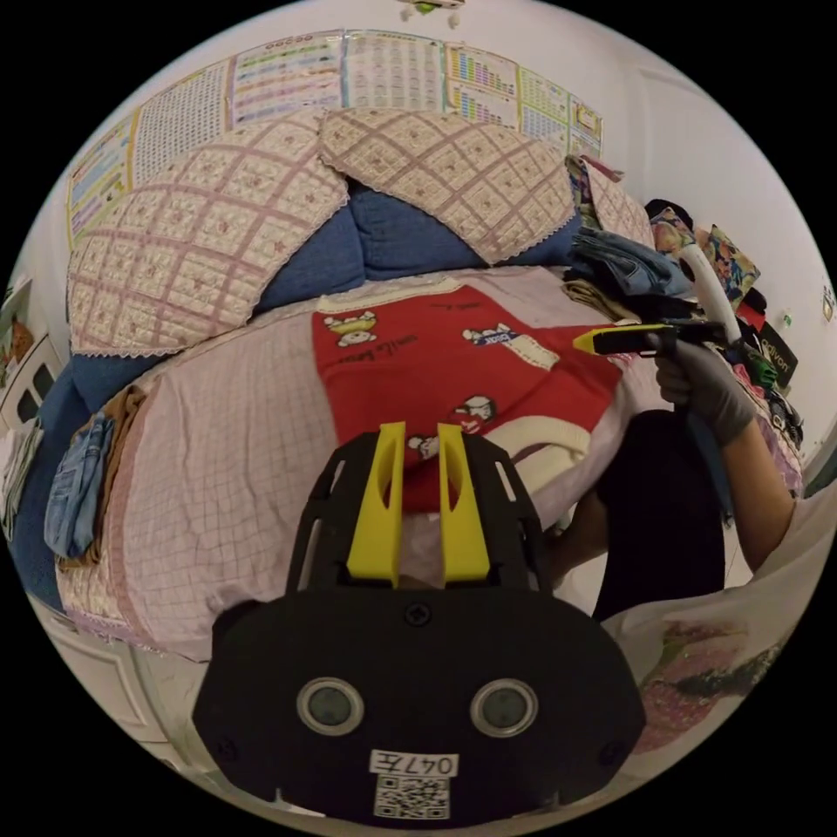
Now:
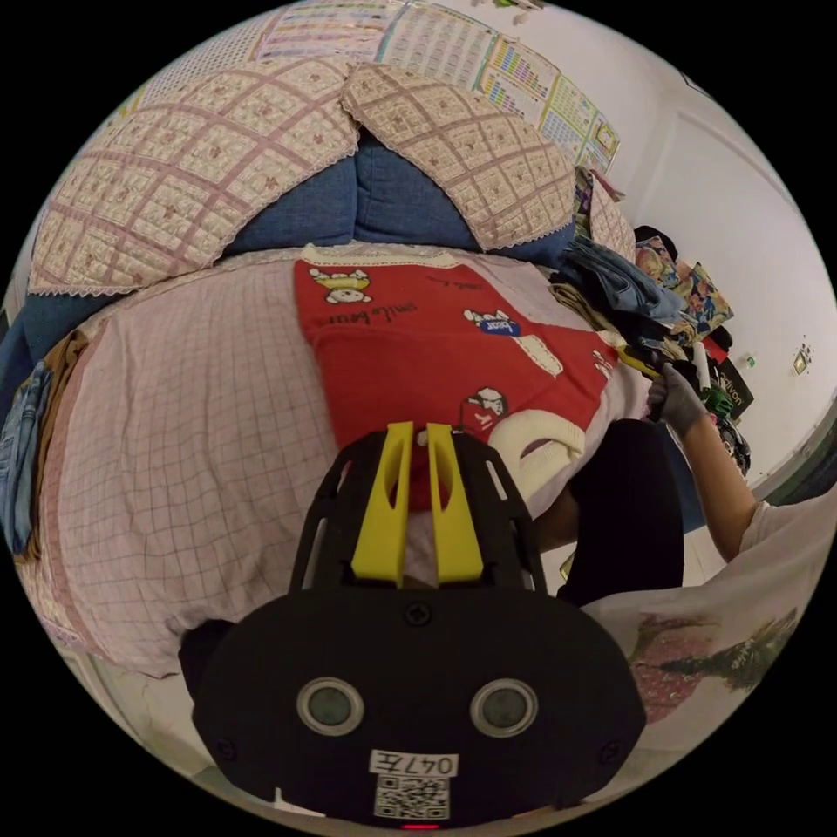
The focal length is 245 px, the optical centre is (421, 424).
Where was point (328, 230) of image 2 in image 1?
[340, 278]
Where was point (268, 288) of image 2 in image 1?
[292, 339]
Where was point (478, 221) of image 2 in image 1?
[477, 238]
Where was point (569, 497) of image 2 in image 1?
[598, 503]
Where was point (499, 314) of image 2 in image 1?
[500, 327]
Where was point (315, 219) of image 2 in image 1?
[326, 270]
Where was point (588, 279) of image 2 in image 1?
[599, 270]
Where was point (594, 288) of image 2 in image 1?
[606, 277]
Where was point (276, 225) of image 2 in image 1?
[293, 282]
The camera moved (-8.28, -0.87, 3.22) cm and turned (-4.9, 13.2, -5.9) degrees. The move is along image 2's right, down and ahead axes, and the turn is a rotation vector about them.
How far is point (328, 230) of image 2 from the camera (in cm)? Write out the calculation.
Same point in image 1: (340, 278)
Lens distortion: too large to triangulate
Depth ≈ 49.9 cm
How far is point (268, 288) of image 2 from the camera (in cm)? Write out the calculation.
Same point in image 1: (292, 339)
Lens distortion: too large to triangulate
Depth ≈ 35.1 cm
